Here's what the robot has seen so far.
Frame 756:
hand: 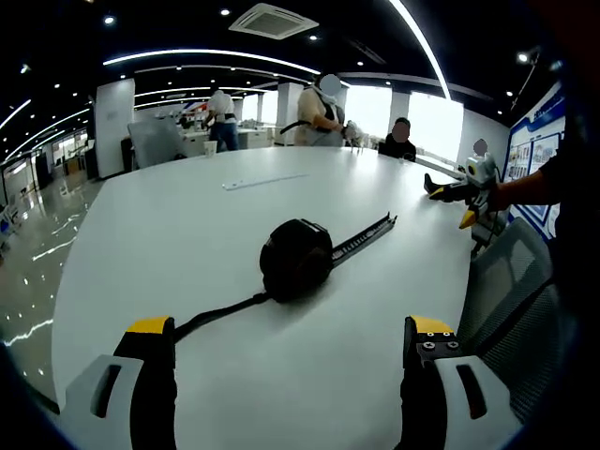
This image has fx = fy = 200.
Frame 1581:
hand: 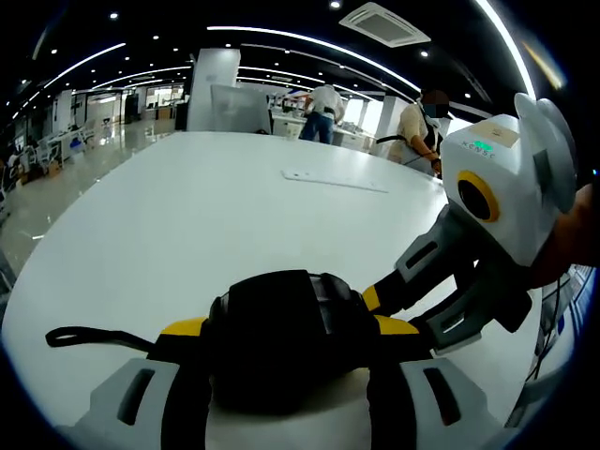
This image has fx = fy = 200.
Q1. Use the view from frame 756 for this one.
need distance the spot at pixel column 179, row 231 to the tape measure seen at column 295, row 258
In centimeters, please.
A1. 26.1cm

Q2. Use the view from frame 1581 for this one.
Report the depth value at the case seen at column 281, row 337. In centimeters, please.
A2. 6.5cm

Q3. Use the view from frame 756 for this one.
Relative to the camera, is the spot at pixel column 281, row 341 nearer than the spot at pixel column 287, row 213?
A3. Yes

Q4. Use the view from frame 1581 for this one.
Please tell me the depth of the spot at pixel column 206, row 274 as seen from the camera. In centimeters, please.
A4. 17.6cm

